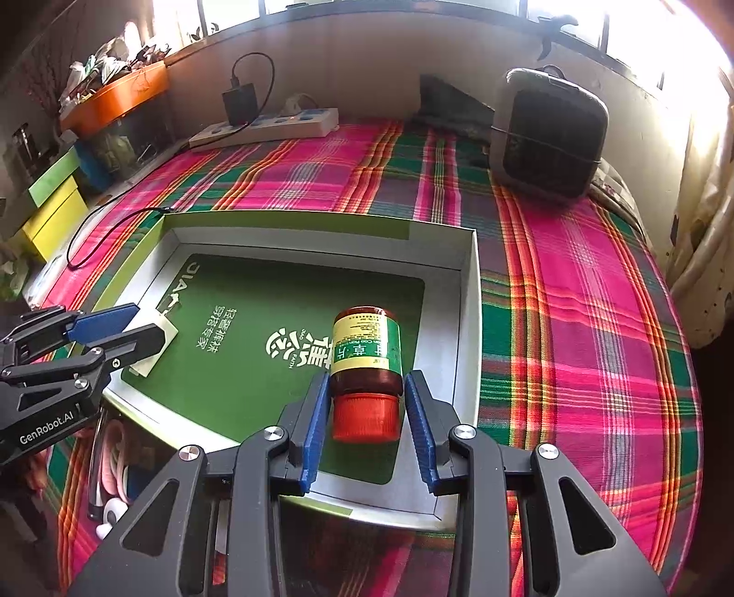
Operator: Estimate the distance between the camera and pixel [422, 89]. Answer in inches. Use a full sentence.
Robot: The distance from the camera to pixel [422, 89] comes out to 12.8in.
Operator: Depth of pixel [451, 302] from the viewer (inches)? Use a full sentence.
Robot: The distance from the camera to pixel [451, 302] is 6.4in.
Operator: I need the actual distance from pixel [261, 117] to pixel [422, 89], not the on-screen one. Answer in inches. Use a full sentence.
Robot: The Euclidean distance from pixel [261, 117] to pixel [422, 89] measures 10.1in.
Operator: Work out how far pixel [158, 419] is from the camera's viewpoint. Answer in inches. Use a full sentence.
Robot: Pixel [158, 419] lies at roughly 4.9in from the camera.
